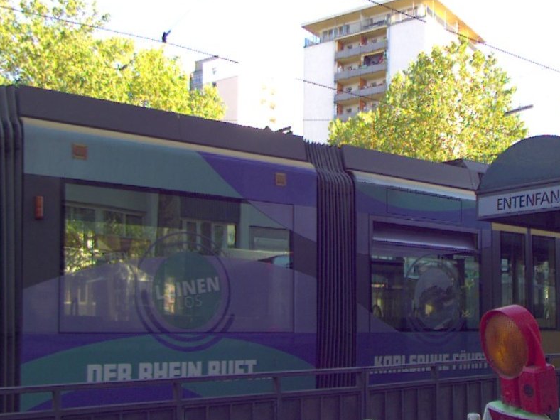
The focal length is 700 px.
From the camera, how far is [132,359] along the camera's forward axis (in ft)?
20.2

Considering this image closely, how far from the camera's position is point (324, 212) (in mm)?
7549

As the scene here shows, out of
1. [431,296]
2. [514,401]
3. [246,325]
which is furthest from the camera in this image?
[431,296]

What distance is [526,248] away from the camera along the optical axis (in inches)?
377

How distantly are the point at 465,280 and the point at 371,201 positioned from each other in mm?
1750

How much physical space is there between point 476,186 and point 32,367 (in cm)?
496

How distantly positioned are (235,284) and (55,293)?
173cm

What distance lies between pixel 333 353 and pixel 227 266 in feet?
4.93

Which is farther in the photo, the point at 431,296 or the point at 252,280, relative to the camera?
the point at 431,296

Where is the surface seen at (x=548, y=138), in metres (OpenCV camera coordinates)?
(2.75, -0.69, 7.17)

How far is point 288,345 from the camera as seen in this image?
7.09 metres

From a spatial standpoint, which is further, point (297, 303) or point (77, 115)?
point (297, 303)

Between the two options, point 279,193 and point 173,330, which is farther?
point 279,193

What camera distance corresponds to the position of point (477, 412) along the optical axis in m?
5.42

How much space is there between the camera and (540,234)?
9497 millimetres

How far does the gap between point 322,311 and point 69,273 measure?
2.67m

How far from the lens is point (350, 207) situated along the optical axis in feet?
25.2

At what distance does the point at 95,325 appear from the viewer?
6.06 m

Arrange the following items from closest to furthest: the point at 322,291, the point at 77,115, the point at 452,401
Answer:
the point at 452,401
the point at 77,115
the point at 322,291

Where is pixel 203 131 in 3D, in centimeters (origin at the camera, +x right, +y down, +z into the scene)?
(-74, -72, 705)

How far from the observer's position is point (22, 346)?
5704 millimetres

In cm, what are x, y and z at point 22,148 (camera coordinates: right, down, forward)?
(-209, -47, 590)

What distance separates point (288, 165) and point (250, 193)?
2.08 feet
